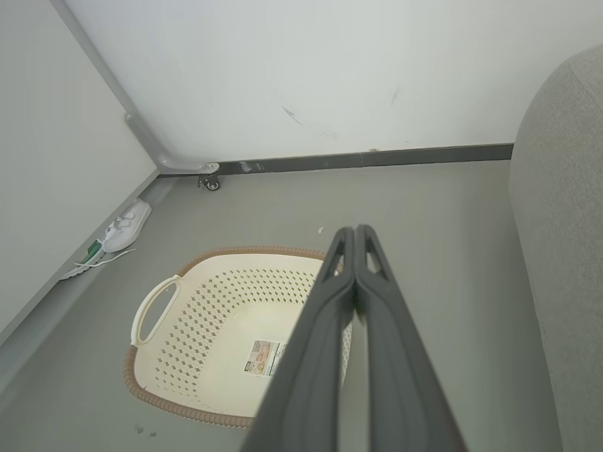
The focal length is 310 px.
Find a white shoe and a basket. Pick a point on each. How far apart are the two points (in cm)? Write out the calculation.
White shoe: at (122, 233), depth ≈ 79.5 cm
Basket: at (200, 366), depth ≈ 50.6 cm
Gap in the image plane ≈ 39.4 cm
Depth gap = 79.5 - 50.6 = 28.9 cm
Total distance = √(gap in the image plane² + depth gap²) = √(39.4² + 28.9²) = 48.9 cm
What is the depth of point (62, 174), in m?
0.661
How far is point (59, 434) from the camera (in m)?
0.501
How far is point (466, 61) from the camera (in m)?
0.585
